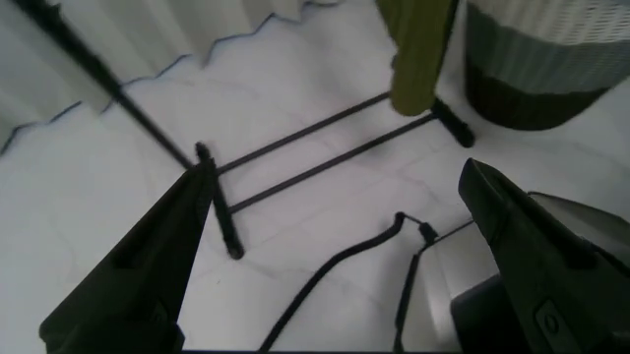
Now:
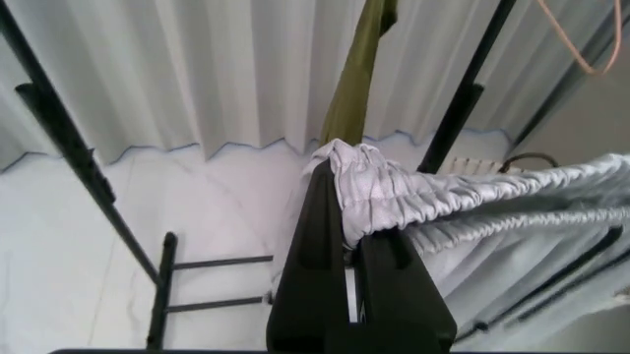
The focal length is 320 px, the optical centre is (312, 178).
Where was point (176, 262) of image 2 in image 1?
[218, 167]
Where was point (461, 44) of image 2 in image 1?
out of view
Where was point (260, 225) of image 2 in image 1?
[287, 105]
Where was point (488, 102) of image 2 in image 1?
out of view
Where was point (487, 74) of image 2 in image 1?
out of view
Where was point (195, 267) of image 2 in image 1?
[240, 165]
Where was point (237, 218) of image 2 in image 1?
[261, 107]
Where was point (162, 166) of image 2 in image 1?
[160, 89]
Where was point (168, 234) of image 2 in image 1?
[197, 145]
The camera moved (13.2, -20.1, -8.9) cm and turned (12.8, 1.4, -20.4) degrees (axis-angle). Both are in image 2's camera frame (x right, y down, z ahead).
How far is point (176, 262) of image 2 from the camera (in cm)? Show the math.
Same point in image 1: (218, 167)
Lens distortion: small
With the camera's turn undone = (218, 167) rotated by (-12.8, -1.4, 20.4) degrees = (206, 204)
Disparity in y = 204 − 262 = -58 px
Pixels from centre = 204 − 178 = 26 px
Depth = (focal length × move down − pixels from centre × move ahead) / disparity = (320 × (-20.1) − 26 × (-8.9)) / (-58) = (-6432 − (-231.4)) / (-58) = -6200.6 / (-58) = 106.9 cm
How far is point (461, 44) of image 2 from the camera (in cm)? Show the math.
Same point in image 1: out of view, so can't triangulate
Depth ≈ 119.1 cm
